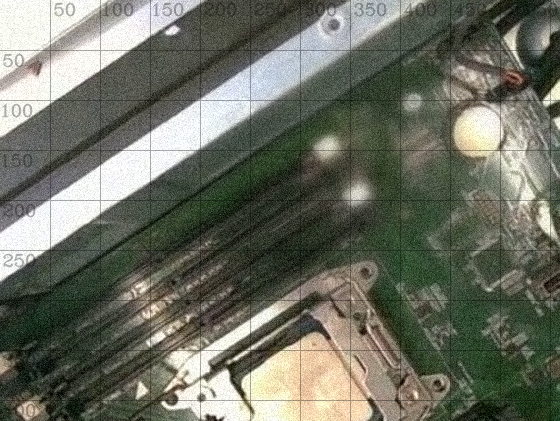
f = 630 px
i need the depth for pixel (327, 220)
24.8 cm
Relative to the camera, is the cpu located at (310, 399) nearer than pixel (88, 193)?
No
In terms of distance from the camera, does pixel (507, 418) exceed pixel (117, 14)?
No
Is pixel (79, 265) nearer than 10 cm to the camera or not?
No
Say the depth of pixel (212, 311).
25.2 cm
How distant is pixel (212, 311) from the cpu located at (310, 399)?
5.3 cm
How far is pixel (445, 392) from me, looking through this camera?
25.1 cm
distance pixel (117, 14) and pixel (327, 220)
12.8 cm
